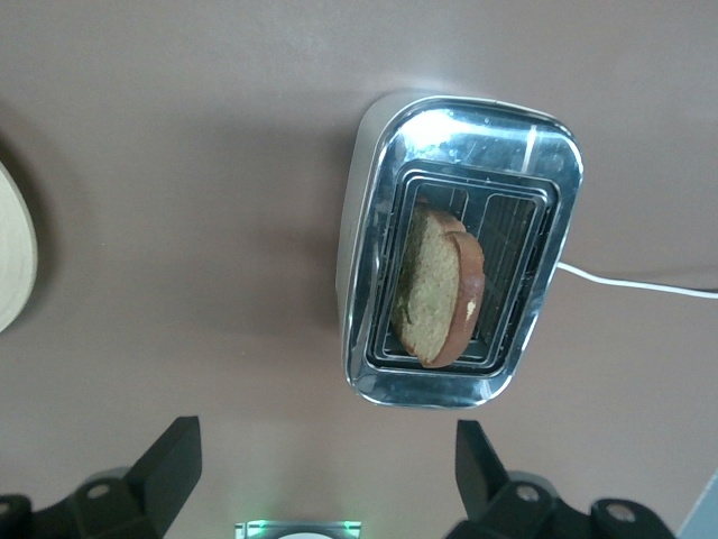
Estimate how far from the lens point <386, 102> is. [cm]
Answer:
37.8
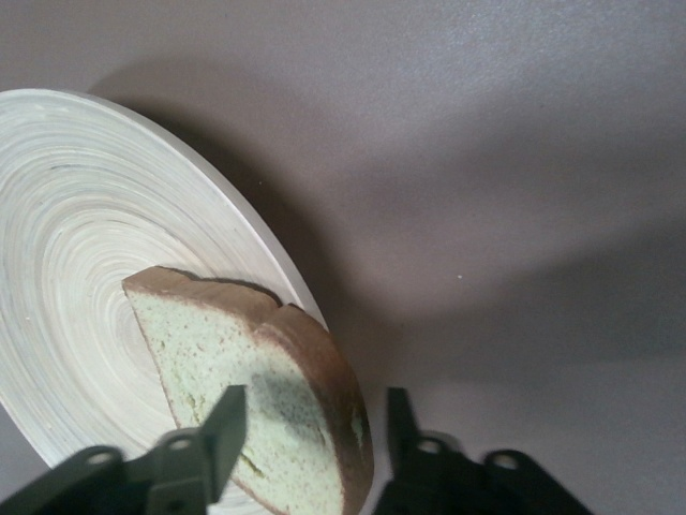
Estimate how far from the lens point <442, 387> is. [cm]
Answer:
19.6
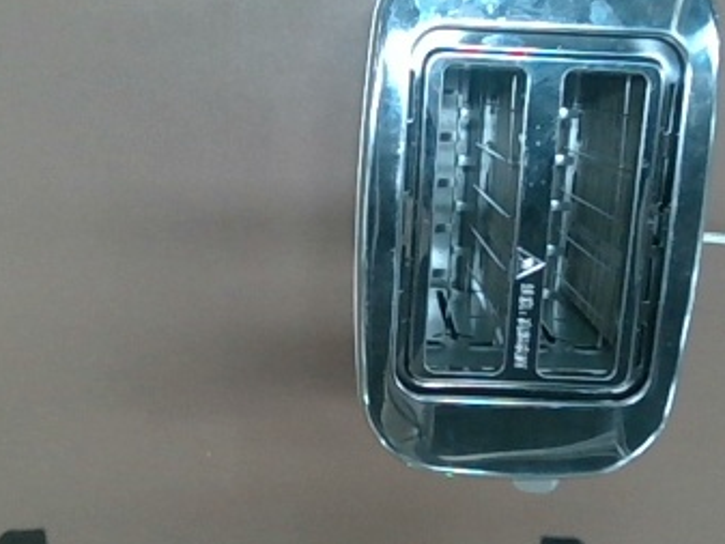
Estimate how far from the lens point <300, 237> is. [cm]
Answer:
55.7
